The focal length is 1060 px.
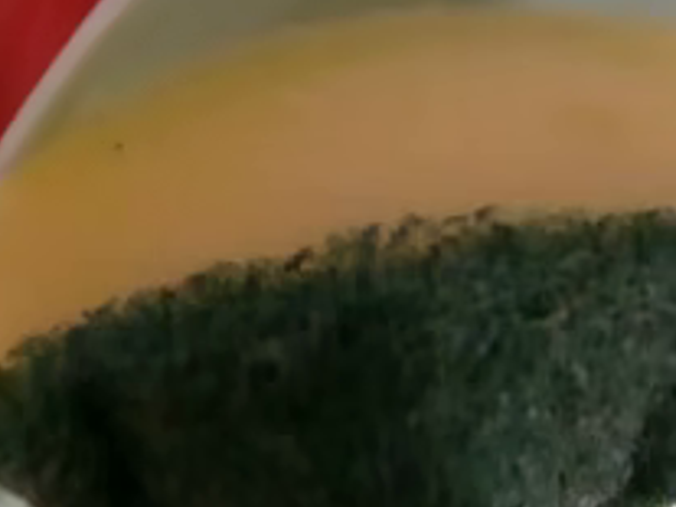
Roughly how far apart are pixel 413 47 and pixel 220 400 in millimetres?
33

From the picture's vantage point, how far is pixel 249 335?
0.233 feet

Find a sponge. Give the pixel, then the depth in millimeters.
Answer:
(413, 400), 68 millimeters

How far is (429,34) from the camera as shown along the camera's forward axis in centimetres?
8.7

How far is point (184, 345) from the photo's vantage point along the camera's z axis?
7.3cm

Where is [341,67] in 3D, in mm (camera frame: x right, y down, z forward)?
(0, -15, 85)

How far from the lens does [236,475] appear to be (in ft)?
0.241

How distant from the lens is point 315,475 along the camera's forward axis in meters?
0.071

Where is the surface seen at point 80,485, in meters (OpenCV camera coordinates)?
(-0.018, 0.016, 0.079)

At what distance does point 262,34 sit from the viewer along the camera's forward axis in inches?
3.50

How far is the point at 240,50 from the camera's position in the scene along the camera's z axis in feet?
0.291

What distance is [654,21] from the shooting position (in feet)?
0.300
